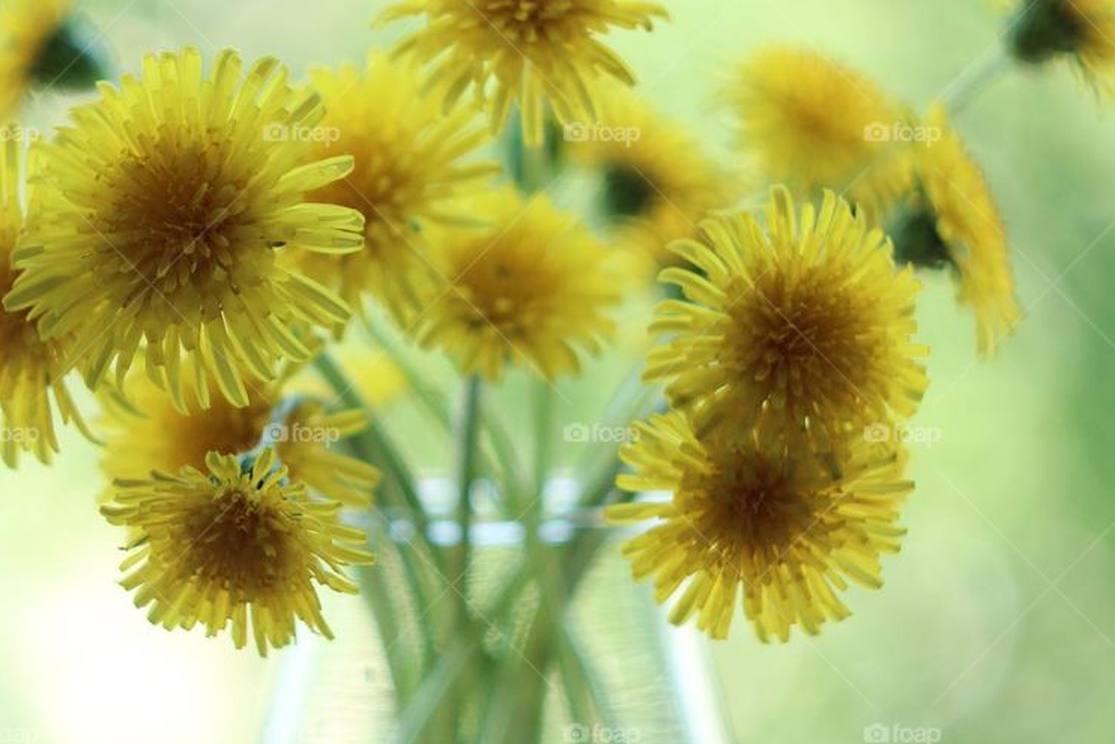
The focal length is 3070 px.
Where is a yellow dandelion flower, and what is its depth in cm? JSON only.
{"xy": [185, 227], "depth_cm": 39.9}
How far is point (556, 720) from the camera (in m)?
0.440
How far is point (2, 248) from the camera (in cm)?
42.5
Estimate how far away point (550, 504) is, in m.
0.450
